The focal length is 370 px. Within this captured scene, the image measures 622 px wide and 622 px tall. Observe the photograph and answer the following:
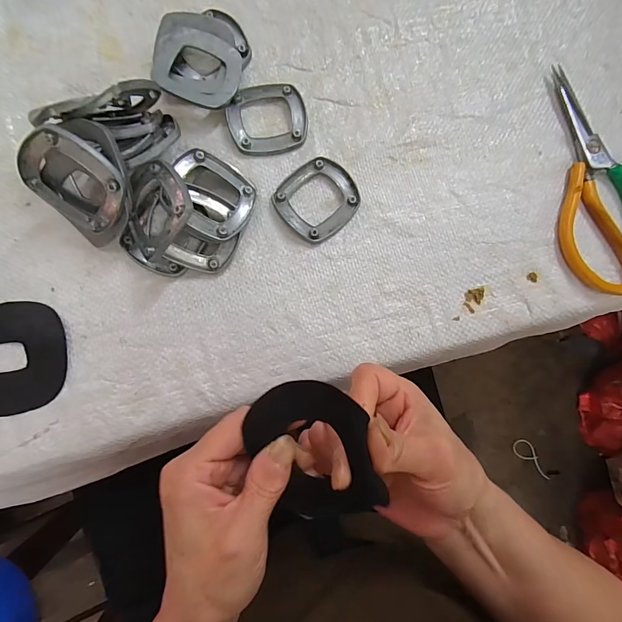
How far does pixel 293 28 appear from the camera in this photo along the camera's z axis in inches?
12.09

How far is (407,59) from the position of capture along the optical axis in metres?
0.311

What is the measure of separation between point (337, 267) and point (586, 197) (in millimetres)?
213

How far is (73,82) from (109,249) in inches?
5.49

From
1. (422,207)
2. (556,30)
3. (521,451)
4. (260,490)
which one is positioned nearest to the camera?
(260,490)

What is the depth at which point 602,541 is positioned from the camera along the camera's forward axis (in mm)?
911

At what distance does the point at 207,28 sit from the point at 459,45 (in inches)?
8.30

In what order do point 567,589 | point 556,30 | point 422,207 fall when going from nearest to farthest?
point 567,589
point 422,207
point 556,30

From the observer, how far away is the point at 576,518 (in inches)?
37.81

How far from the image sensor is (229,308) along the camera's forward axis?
0.897 feet

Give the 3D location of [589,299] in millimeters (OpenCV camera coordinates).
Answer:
(224, -9, 295)

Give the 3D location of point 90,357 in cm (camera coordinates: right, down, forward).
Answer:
(-15.6, 3.3, 26.0)

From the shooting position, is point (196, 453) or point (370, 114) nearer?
point (196, 453)

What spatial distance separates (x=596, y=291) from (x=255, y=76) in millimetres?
324

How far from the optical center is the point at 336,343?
0.906 feet

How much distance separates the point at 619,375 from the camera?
39.54 inches

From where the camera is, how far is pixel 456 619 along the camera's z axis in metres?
0.230

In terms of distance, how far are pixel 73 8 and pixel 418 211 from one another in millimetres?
321

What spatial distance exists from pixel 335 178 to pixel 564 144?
0.647ft

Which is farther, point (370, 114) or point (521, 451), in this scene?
point (521, 451)

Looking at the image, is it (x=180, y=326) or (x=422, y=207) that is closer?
(x=180, y=326)

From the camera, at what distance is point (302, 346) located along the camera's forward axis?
27.3 cm

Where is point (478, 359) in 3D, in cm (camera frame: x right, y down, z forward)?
(45.7, 13.2, 100.4)
